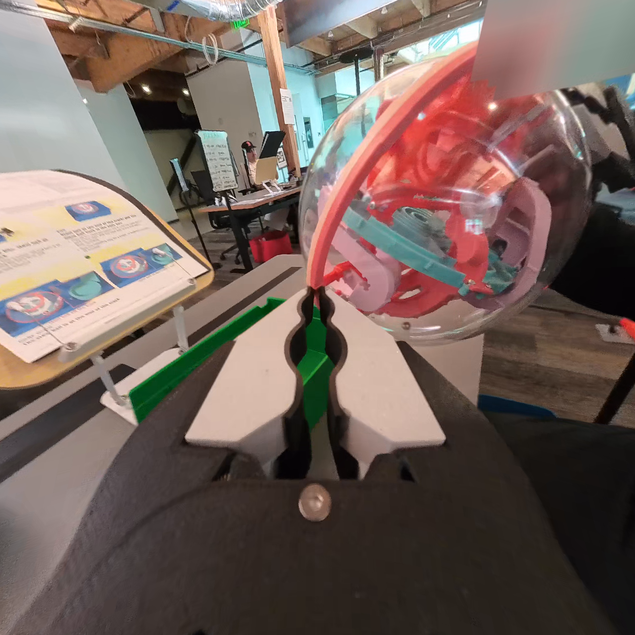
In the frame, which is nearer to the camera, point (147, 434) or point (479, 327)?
point (147, 434)

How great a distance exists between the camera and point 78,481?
368 mm

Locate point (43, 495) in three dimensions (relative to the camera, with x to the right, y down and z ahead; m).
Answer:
(-0.368, 0.240, 0.358)

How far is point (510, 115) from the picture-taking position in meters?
0.11

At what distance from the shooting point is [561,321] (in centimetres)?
148.9

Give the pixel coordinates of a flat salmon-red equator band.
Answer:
(347, 192)

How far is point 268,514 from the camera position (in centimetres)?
4.7

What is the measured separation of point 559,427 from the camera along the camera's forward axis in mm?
341

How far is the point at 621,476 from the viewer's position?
27.2 centimetres

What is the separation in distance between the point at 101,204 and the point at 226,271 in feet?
9.35

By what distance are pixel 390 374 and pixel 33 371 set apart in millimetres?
427

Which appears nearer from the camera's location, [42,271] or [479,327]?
[479,327]

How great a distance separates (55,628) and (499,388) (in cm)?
145.2

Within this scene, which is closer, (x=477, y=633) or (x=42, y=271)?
(x=477, y=633)

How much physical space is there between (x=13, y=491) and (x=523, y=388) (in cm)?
154.4

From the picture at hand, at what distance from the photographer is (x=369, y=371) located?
8.2cm

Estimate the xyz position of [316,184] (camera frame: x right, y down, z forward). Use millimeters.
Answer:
(0, -73, 146)

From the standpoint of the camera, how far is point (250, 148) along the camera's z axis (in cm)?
374.0
